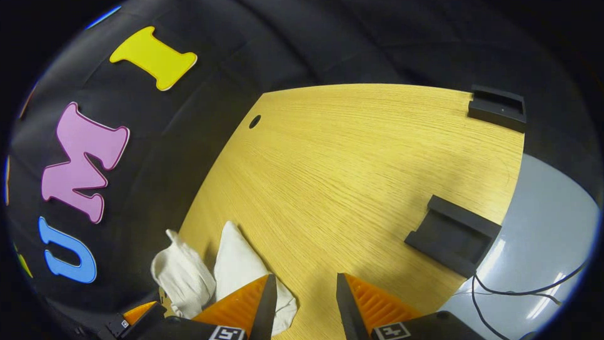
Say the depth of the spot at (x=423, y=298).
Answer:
11.0 cm
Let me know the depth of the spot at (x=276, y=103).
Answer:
54.1 cm
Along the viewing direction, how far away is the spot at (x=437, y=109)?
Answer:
19.1 cm
